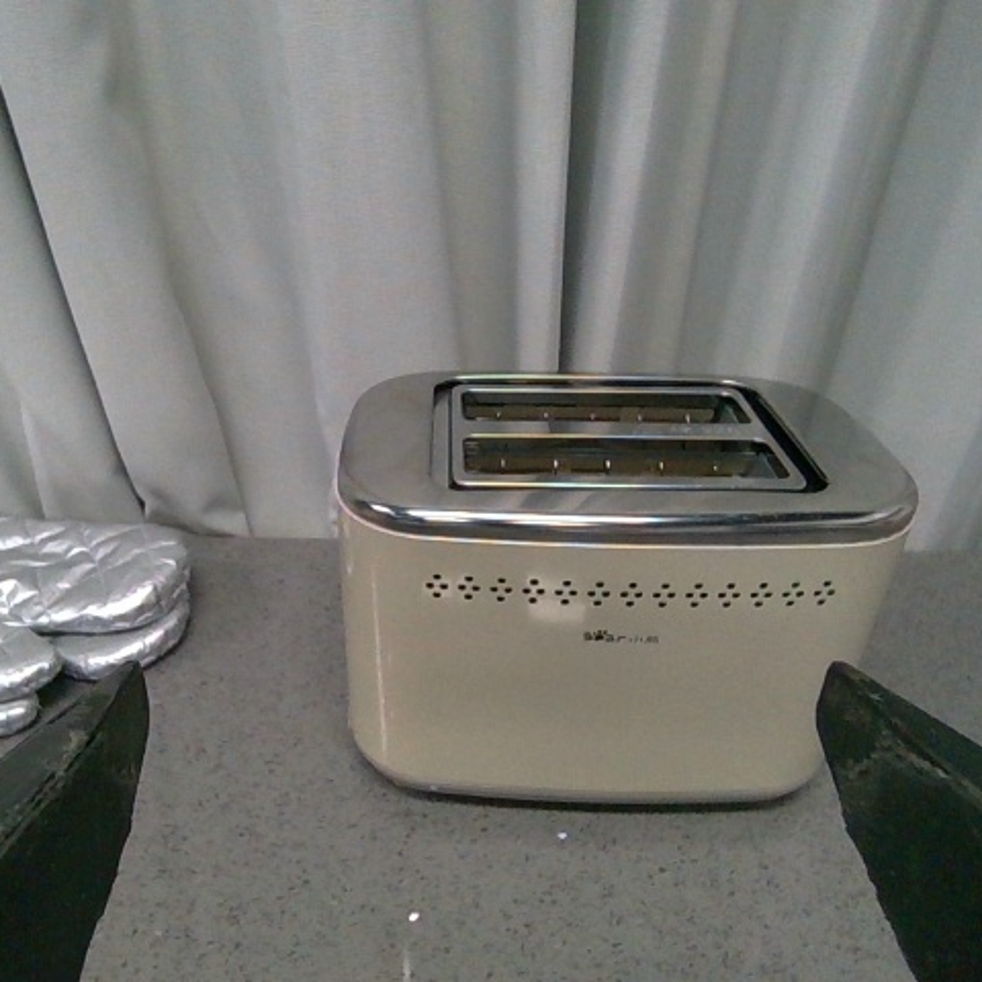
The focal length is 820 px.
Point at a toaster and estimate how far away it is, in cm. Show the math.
Pixel: (610, 577)
Opposite edges: (343, 584), (883, 593)
Span in pixels = sqrt((883 - 343)^2 + (593 - 584)^2) = 540 px
True span ≈ 22.8 cm
Depth = focal length * true span / span in pixels = 820 * 22.8 / 540 = 34.6 cm
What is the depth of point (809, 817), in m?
0.406
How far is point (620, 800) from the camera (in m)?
0.399
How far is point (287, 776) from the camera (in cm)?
43.2
